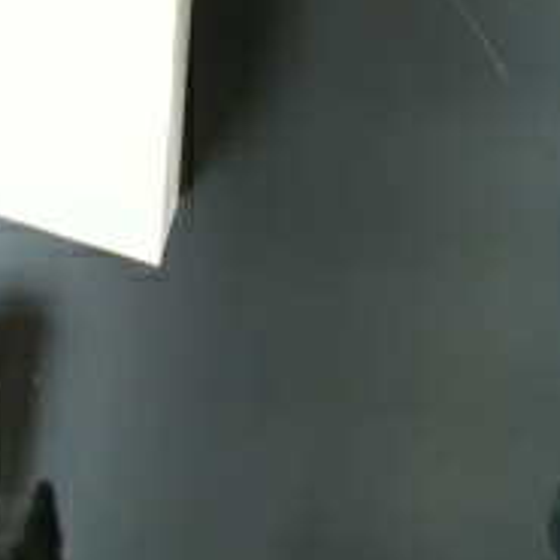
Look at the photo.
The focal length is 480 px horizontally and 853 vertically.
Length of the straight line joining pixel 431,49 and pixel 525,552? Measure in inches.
4.8
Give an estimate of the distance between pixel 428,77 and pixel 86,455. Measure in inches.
5.7
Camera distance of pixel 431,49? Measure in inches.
6.0
